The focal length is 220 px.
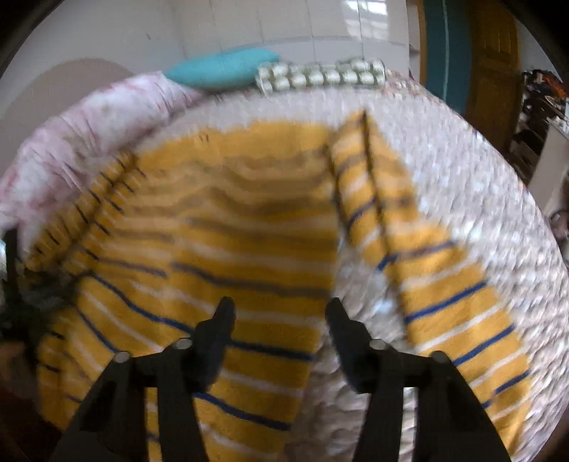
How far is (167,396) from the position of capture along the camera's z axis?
46 millimetres

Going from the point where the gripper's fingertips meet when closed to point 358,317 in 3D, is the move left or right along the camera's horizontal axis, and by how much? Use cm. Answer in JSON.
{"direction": "right", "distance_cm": 5.7}

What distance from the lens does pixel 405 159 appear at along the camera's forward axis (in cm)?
27.6

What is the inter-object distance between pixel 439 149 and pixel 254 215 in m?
0.349

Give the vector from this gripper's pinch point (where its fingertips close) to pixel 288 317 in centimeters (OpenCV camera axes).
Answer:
(0.4, 1.8, 2.3)

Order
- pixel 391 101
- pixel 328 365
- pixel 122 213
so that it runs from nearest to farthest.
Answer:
pixel 328 365, pixel 122 213, pixel 391 101

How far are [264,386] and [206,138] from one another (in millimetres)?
431

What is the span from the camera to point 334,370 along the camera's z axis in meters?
0.128

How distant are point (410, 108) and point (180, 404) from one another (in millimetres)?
657

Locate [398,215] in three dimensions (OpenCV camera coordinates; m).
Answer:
(0.108, -0.025, 0.179)

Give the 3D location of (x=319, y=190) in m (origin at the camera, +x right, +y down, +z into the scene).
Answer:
(0.041, -0.056, 0.225)

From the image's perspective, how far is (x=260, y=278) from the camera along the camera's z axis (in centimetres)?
17.6

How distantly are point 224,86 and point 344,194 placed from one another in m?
0.781

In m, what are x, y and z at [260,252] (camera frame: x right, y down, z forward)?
(-0.017, 0.009, 0.191)

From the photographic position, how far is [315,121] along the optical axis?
1.259 feet

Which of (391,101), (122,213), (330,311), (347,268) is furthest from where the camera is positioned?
(391,101)

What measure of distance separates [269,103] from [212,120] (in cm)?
15.7

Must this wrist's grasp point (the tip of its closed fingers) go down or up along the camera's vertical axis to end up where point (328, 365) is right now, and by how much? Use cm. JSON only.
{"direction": "down", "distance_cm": 4.8}

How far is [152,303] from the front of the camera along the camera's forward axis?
0.586 ft

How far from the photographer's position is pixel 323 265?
17.4 cm

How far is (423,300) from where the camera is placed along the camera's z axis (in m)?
0.139

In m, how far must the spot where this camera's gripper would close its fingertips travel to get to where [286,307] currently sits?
0.031

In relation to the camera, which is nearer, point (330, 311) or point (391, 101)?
point (330, 311)

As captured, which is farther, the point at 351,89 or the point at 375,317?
the point at 351,89

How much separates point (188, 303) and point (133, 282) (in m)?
0.088

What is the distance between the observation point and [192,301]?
173 millimetres

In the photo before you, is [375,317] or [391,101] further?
[391,101]
